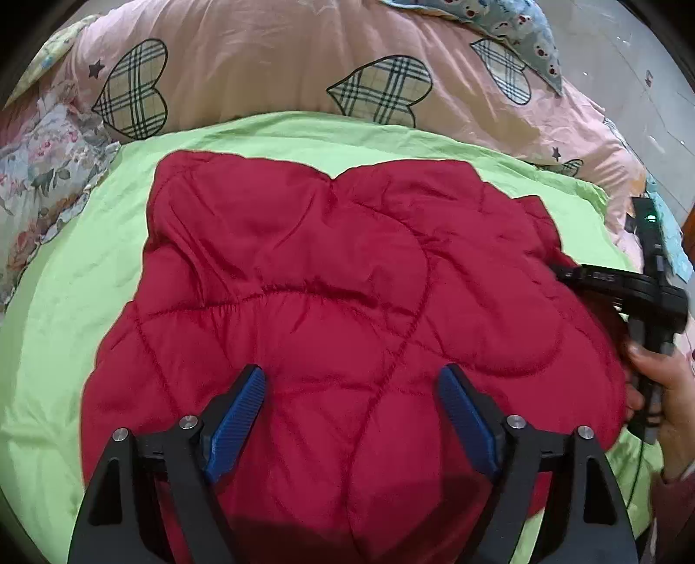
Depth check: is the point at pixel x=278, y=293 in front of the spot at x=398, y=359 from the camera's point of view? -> no
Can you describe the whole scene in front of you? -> A red quilted, padded item that looks like a jacket is spread over a light green sheet, with two black grippers with blue pads reaching in from the bottom. On the right, a person's hand holds a black handheld device with a cable against the edge of the red fabric. Behind it are pink bedding with plaid hearts and stars, other patterned fabrics, and a pale tiled surface.
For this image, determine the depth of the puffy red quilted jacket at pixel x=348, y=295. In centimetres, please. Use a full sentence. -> The distance from the camera to the puffy red quilted jacket at pixel x=348, y=295 comes out to 14.6 centimetres.
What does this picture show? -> A puffy red quilted item, possibly a jacket, lies on a light green sheet in front of your grippers, while a hand on the right holds a black device beside it.
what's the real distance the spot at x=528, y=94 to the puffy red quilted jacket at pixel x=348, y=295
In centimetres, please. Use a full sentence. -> The 3D distance between the spot at x=528, y=94 and the puffy red quilted jacket at pixel x=348, y=295 comes to 82.1 centimetres.
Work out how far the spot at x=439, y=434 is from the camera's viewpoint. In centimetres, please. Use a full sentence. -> Looking through the camera, the spot at x=439, y=434 is about 10.3 centimetres away.
